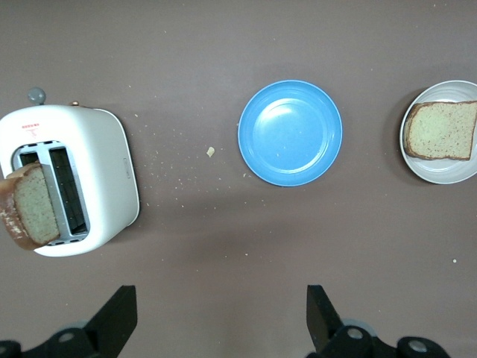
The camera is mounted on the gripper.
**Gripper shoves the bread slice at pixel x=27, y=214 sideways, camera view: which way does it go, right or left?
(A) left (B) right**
(A)

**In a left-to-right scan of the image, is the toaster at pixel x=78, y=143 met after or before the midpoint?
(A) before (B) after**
(A)

